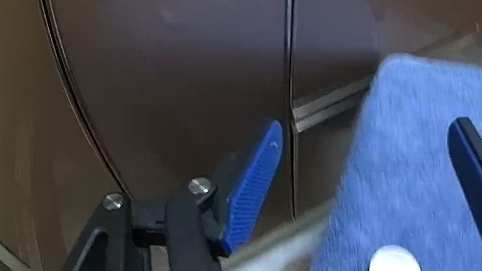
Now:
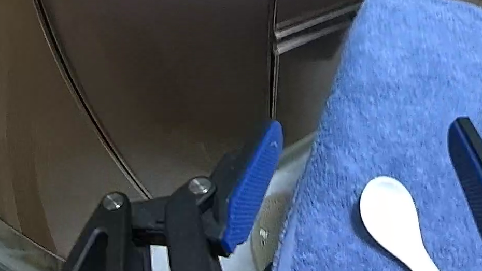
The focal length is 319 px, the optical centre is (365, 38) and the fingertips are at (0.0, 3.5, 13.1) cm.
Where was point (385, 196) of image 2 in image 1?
[394, 264]
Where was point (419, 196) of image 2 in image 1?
[426, 261]
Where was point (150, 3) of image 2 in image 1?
[174, 85]
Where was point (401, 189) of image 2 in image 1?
[409, 257]
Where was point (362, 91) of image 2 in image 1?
[373, 168]
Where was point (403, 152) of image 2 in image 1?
[412, 222]
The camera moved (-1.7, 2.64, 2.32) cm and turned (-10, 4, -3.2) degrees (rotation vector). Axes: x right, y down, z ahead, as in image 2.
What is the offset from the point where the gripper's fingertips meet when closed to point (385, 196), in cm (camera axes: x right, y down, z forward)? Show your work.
Same point in image 1: (394, 264)
Lens distortion: large, but it mostly cancels out here
Corrected for the turn = (394, 264) rotated by (10, -4, 3.2) degrees = (360, 189)
Parallax in x = 360 − 385 = -25 px
Pixels from centre = 360 − 365 = -5 px
Depth = (focal length × move right − pixels from centre × move ahead) ÷ parallax = (319 × (-1.7) − (-5) × 2.32) ÷ (-25) = (-542.3 − (-11.6)) ÷ (-25) = -530.7 ÷ (-25) = 21.2 cm
Right of the camera ≈ 1.4 cm
Down from the camera ≈ 11.5 cm
From the fingertips = (right, down, depth) − fingertips = (1.4, 11.5, 21.2) − (0.0, 3.5, 13.1) = (1.4, 8.0, 8.1) cm
Is that point where the fingertips would close? no
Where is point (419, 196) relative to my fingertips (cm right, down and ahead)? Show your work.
Same point in image 1: (426, 261)
Lens distortion: too large to triangulate
Estimated depth ≈ 23.2 cm
Right of the camera ≈ 4.3 cm
Down from the camera ≈ 12.7 cm
From the fingertips = (right, down, depth) − fingertips = (4.3, 12.7, 23.2) − (0.0, 3.5, 13.1) = (4.3, 9.2, 10.1) cm
Is that point where the fingertips would close? no
